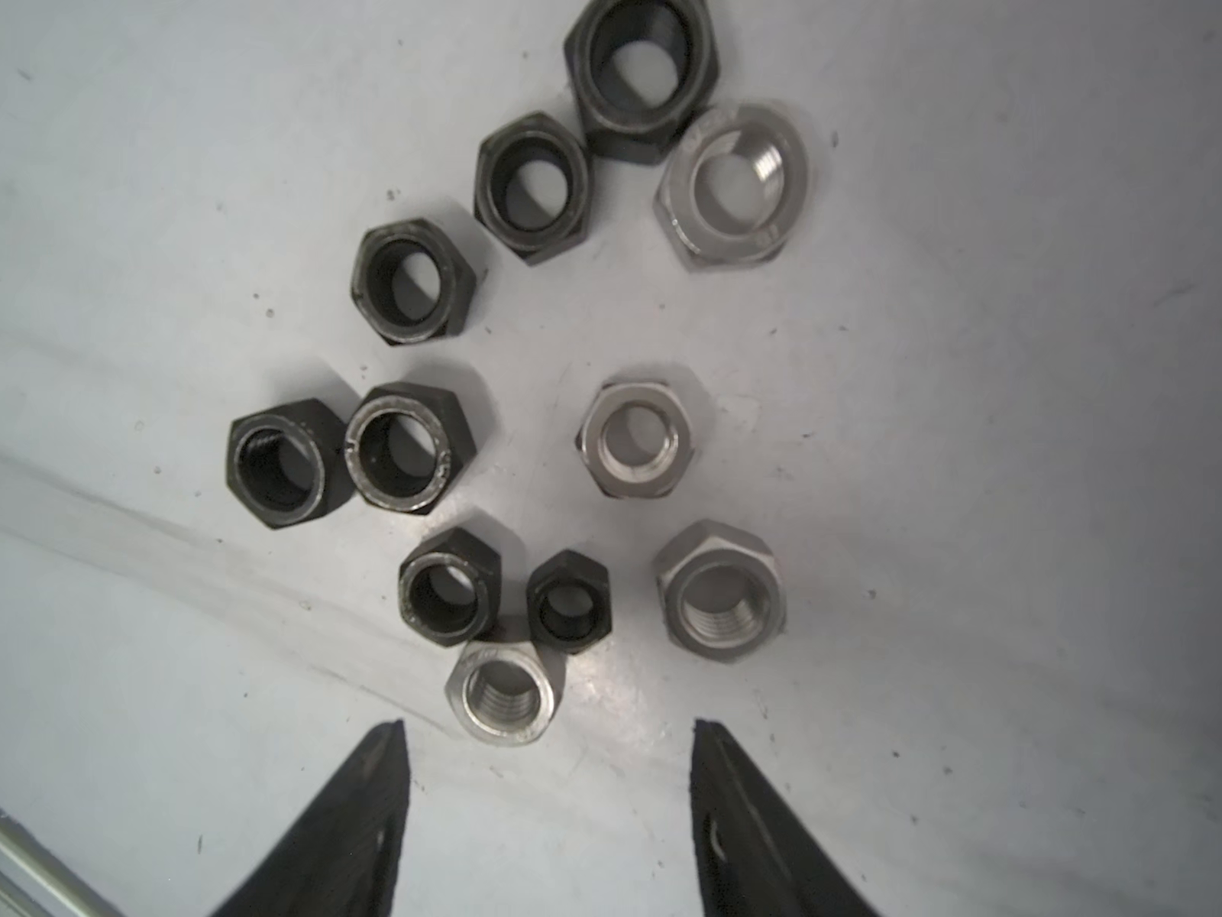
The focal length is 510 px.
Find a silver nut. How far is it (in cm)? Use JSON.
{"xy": [722, 597], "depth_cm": 11.0}
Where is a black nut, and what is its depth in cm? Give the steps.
Location: (631, 131)
Edge pixels: (570, 82), (716, 82)
Span in the image = 716 - 570 = 146 px
Actual span ~ 2.4 cm
Distance from the camera = focal length * actual span / span in the image = 510 * 2.4 / 146 = 8.4 cm
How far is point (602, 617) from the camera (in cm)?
10.7
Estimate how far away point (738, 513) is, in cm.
10.9
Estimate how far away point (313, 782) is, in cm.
13.5
